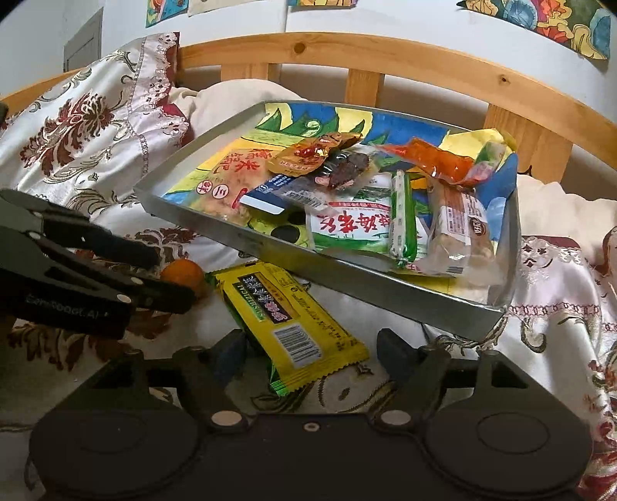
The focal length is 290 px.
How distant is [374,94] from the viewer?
32.9cm

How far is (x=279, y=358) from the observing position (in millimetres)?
143

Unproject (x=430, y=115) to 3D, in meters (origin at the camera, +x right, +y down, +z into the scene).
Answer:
(0.152, -0.193, 0.311)

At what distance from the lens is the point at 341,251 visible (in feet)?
0.601

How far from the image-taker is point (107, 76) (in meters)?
0.319

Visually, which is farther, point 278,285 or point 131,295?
point 278,285

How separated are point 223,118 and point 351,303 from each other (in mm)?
351

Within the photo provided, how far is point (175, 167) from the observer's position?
0.311 m

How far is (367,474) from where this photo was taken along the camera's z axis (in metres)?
0.040

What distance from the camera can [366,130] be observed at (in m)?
0.336

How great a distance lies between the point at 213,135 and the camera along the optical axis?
34.4cm

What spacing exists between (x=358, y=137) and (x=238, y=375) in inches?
10.24

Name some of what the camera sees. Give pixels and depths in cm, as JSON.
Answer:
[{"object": "yellow snack packet", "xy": [292, 320], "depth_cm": 16.2}, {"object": "orange", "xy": [184, 276], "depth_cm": 18.2}]

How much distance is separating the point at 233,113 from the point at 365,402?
41.5 centimetres

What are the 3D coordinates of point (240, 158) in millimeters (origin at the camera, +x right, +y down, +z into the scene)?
(-71, -108, 268)

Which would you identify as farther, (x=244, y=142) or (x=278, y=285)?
(x=244, y=142)

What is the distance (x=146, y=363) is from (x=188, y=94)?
48.9 cm

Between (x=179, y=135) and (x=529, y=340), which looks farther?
(x=179, y=135)
